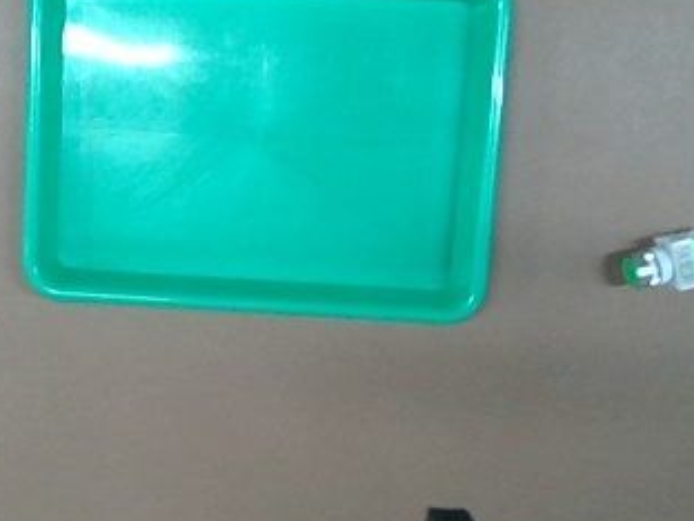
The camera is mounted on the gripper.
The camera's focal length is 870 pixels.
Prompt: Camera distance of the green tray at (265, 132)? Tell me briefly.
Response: Around 632 millimeters.

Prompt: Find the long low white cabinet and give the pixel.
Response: The camera can't see the long low white cabinet from here.

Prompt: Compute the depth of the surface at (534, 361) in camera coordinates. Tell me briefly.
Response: I'd estimate 685 millimeters.

